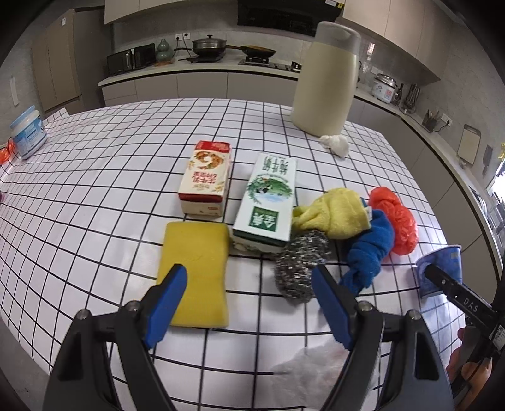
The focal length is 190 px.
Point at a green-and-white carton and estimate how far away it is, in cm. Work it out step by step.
Location: (268, 199)
Endpoints: (242, 199), (292, 206)
Apparent size = sqrt((292 - 242)**2 + (206 - 199)**2) = 50 px
Real size ~ 5.3 cm
Distance from the camera = focal length * real size / apparent size = 190 * 5.3 / 50 = 20.1 cm
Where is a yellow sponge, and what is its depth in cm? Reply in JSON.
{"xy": [196, 272], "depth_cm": 15.9}
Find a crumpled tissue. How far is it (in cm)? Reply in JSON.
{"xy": [335, 145], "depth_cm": 33.0}
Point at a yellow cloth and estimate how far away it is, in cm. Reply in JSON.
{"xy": [335, 212], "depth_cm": 17.8}
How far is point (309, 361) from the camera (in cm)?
13.4
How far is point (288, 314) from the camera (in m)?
0.164
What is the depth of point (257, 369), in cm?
12.9
